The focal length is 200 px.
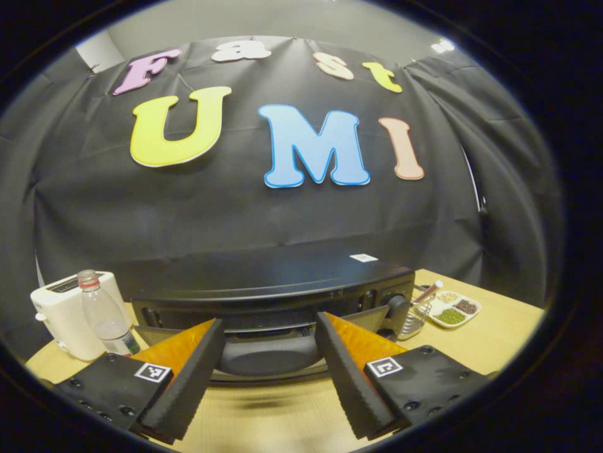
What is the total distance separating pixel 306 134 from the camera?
23.52 inches

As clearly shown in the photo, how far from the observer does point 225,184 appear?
0.528 meters

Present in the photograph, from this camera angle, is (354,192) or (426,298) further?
(354,192)

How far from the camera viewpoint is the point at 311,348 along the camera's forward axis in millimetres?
124

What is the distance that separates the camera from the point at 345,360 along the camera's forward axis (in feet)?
0.256

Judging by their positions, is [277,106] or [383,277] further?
[277,106]

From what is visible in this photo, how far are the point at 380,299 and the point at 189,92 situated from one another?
2.786ft

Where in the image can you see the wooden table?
[488,340]

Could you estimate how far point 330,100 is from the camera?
636 mm

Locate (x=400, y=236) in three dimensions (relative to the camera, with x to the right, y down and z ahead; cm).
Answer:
(38.2, 3.9, 70.3)

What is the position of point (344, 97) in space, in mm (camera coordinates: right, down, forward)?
(210, -597, 657)

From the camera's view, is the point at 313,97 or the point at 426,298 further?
the point at 313,97

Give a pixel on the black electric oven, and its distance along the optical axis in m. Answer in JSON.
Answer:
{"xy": [269, 277], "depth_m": 0.245}

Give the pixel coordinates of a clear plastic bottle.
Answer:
(102, 314)

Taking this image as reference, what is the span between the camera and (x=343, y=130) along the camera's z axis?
64.0cm

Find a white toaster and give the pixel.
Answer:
[71, 311]

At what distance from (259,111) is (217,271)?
1.909 ft

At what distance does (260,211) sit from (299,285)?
1.267 feet

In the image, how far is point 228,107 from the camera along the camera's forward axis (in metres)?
0.517

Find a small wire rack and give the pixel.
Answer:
(413, 318)

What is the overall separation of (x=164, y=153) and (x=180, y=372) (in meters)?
0.625

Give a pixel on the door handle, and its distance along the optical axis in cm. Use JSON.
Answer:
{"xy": [267, 355], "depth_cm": 11.5}

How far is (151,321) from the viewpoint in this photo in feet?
0.534
